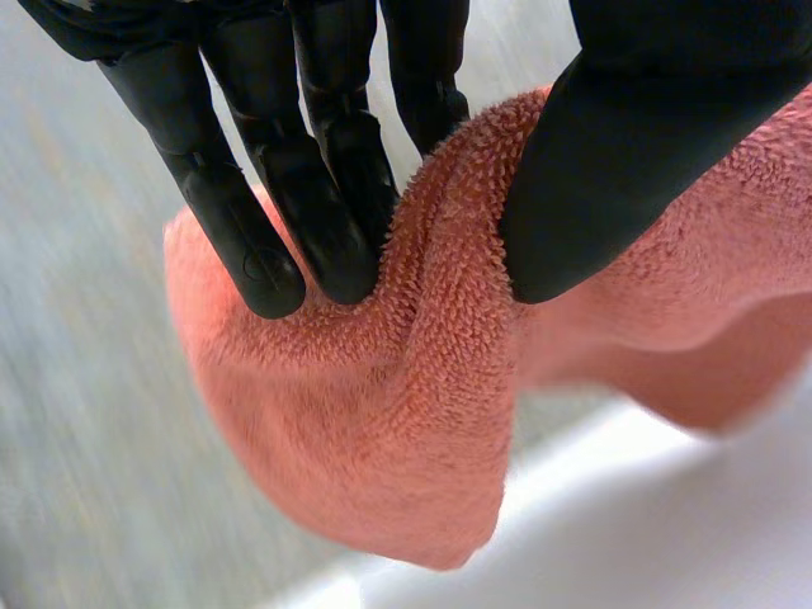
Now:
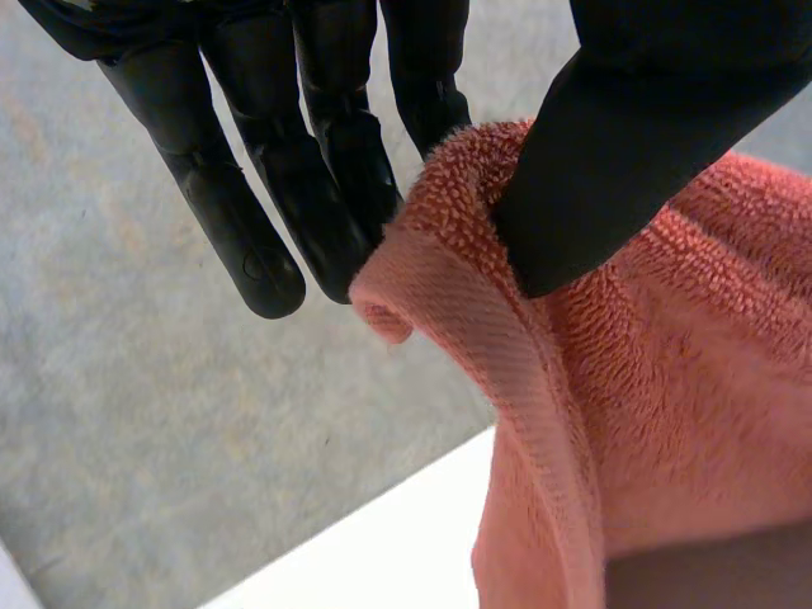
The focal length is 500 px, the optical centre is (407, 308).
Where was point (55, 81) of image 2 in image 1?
[69, 91]
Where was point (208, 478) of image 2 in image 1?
[212, 508]
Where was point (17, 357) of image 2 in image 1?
[18, 373]
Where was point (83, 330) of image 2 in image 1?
[87, 346]
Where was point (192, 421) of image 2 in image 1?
[197, 446]
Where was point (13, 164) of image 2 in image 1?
[24, 175]
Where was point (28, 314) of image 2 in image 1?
[32, 328]
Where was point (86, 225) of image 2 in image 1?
[95, 237]
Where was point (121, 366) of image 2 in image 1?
[124, 384]
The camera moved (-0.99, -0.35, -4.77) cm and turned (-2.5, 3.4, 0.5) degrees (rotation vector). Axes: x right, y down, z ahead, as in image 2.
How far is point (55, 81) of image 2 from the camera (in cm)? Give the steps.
In image 1: (69, 91)
Lens distortion: small
With the camera's turn undone = (69, 91) rotated by (2.5, -3.4, -0.5) degrees = (14, 57)
Parallax in x = 14 - 55 = -41 px
Pixels from centre = 14 - 407 = -393 px
Depth = (focal length * move right - pixels from centre * move ahead) / parallax = (500 * (-0.99) - (-393) * (-4.77)) / (-41) = (-495 - 1874.61) / (-41) = -2369.61 / (-41) = 57.8 cm
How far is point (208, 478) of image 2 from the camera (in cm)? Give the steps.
In image 1: (212, 508)
Lens distortion: small
With the camera's turn undone = (212, 508) rotated by (2.5, -3.4, -0.5) degrees = (182, 490)
Parallax in x = 182 - 208 = -26 px
Pixels from centre = 182 - 407 = -225 px
Depth = (focal length * move right - pixels from centre * move ahead) / parallax = (500 * (-0.99) - (-225) * (-4.77)) / (-26) = (-495 - 1073.25) / (-26) = -1568.25 / (-26) = 60.3 cm
